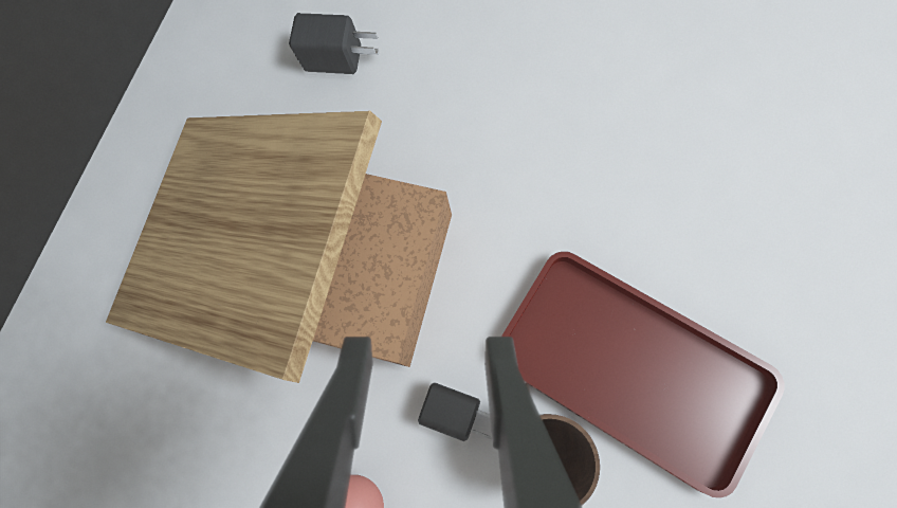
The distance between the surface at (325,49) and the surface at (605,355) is 29.6 cm.
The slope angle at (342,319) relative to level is 0°.
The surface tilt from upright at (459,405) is 89°.
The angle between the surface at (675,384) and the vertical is 90°.
